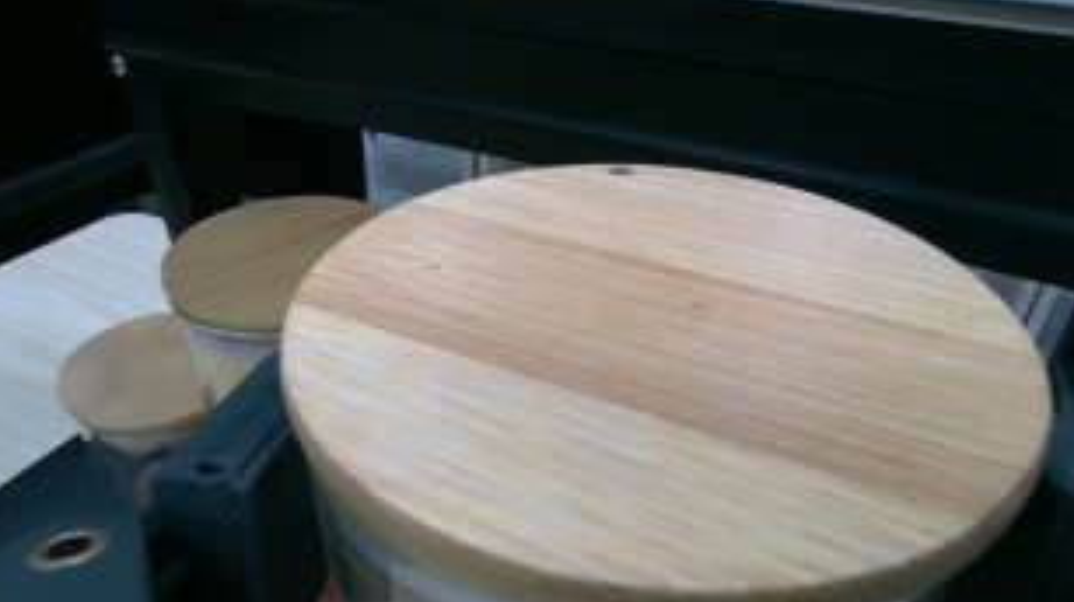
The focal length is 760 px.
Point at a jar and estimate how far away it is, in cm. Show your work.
Location: (666, 435)
Endpoints: (309, 456), (1044, 456)
Apparent size = 1044 − 309 = 735 px
Actual size ≈ 5.7 cm
Distance = focal length × actual size / apparent size = 760 × 5.7 / 735 = 5.9 cm
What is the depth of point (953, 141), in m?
0.21
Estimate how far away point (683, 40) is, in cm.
22.7
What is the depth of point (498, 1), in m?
0.24
